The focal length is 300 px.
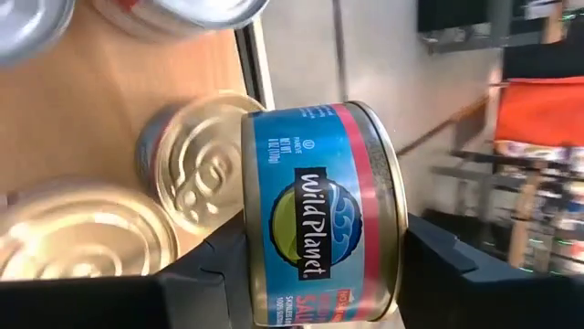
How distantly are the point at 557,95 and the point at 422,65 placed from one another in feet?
6.798

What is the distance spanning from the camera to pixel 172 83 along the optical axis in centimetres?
18.9

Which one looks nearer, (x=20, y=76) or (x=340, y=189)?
(x=340, y=189)

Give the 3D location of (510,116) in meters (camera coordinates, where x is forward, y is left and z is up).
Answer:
(3.754, -2.725, 0.634)

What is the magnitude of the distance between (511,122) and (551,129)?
0.424 metres

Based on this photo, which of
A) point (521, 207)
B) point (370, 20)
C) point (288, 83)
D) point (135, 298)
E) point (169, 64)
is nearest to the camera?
point (135, 298)

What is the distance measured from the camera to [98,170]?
16.4cm

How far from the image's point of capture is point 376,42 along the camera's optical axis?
2027 mm

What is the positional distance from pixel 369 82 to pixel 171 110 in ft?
6.563

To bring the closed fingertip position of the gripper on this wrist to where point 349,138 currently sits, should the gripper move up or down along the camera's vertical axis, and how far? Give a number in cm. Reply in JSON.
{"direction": "up", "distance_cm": 2.6}

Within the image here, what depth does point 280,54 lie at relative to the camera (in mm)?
1459

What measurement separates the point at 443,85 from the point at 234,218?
130.36 inches

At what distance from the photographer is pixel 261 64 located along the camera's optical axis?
0.268 metres

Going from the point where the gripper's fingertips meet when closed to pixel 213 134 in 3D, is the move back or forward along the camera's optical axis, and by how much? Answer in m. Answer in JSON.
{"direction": "forward", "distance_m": 0.054}

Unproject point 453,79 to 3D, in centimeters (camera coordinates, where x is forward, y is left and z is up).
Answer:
(308.3, -162.9, 90.1)

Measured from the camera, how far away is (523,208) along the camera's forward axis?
9.393 ft

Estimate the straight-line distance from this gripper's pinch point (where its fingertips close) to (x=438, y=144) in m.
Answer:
3.276

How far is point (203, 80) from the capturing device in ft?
0.673

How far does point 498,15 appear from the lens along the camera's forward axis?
6.808ft

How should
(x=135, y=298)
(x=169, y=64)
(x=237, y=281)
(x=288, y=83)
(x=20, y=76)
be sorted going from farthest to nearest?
(x=288, y=83) > (x=169, y=64) > (x=20, y=76) > (x=237, y=281) > (x=135, y=298)

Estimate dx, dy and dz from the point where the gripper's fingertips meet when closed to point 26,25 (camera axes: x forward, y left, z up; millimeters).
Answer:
(2, 114, 72)

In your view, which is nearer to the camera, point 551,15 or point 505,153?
point 551,15

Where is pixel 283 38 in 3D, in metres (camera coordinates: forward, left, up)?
(1.456, 0.069, 0.626)

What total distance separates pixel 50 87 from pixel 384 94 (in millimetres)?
2234

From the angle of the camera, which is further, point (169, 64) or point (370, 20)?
point (370, 20)

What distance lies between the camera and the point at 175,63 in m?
0.189

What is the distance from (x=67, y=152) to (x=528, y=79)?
4.636 meters
